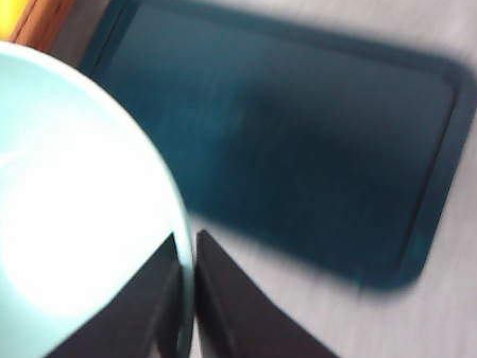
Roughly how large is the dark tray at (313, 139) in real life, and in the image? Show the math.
True size ≈ 26.5 cm
Opposite edges: (82, 66), (448, 186)
Apparent size = √((448 - 82)² + (186 - 66)²) = 385 px
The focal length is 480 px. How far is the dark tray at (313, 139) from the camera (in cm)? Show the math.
Distance = focal length × true size / apparent size = 480 × 26.5 / 385 = 33.0 cm
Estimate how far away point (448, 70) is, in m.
0.298
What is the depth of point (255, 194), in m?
0.311
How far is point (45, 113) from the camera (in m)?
0.153
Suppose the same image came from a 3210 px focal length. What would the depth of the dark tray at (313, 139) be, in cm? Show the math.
Distance = focal length × true size / apparent size = 3210 × 26.5 / 385 = 220.9 cm
